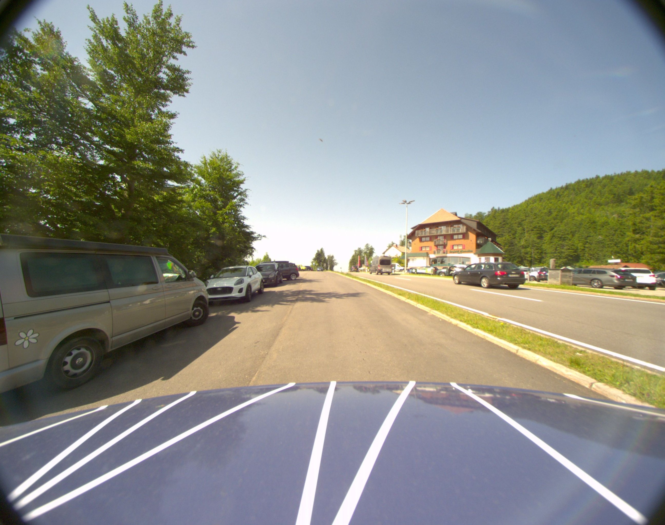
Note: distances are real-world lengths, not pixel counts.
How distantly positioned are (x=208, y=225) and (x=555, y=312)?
1596 centimetres

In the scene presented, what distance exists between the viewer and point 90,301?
3.37 m

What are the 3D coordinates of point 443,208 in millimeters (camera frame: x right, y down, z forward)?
(32681, -16905, 69400)

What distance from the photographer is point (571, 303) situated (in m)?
8.49

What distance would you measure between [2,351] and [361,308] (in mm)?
7224

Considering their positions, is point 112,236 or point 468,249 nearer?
point 112,236

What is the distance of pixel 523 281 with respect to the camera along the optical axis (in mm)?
11000

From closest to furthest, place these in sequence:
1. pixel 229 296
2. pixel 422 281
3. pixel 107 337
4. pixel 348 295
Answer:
1. pixel 107 337
2. pixel 229 296
3. pixel 348 295
4. pixel 422 281

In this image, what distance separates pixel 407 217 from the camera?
111 ft

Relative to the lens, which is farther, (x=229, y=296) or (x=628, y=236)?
(x=628, y=236)

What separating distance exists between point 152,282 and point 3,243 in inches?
169

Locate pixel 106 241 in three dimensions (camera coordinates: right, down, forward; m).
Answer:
(-7.09, -0.74, 7.29)

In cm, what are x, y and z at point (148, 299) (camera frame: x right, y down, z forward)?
(-353, 66, 446)

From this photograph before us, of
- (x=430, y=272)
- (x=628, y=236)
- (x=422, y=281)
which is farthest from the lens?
(x=628, y=236)

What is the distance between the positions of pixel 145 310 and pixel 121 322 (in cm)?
54

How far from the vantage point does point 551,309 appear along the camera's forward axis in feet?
24.2

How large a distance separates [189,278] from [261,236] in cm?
1407

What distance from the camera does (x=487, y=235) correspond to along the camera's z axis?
70.8 m

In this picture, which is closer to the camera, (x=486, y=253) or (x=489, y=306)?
(x=489, y=306)

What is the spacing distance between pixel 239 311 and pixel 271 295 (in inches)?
142

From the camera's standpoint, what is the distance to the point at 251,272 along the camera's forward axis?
11268mm

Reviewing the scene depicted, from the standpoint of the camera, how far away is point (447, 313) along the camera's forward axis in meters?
6.62

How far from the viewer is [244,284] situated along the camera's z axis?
9.45 m
